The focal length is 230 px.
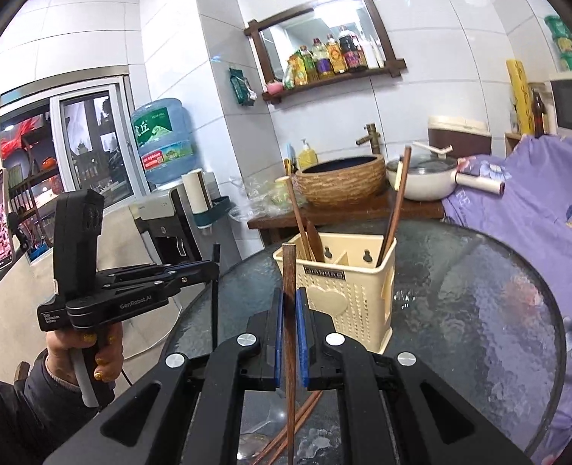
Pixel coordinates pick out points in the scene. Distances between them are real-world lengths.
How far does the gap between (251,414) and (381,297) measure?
0.22 meters

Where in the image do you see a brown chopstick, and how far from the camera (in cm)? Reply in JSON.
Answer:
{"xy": [288, 269], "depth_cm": 12.3}

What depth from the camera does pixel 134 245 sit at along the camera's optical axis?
1.00 m

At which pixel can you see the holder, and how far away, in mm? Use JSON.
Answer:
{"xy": [348, 291], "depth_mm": 242}

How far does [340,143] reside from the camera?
1.14 metres

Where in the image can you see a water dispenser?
(162, 141)

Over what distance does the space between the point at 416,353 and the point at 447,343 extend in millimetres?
50

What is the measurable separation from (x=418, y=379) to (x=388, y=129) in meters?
1.19

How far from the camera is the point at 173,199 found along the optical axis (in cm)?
85.5

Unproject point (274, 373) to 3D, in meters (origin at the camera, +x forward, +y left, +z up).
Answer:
(0.068, 0.004, -0.047)

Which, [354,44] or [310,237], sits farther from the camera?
[354,44]

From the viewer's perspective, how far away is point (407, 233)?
1.849ft

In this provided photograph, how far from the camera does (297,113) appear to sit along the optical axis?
1.16 metres

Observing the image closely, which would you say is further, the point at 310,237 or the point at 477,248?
the point at 477,248

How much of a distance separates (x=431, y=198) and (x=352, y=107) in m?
0.65

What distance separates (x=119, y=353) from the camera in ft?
0.49

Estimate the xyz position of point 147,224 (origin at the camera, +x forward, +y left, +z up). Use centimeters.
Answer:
(101.0, 68.5, 4.0)

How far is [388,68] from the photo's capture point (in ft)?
2.62

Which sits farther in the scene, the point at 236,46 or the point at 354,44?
the point at 236,46

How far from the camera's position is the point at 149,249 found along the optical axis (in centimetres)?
106.6
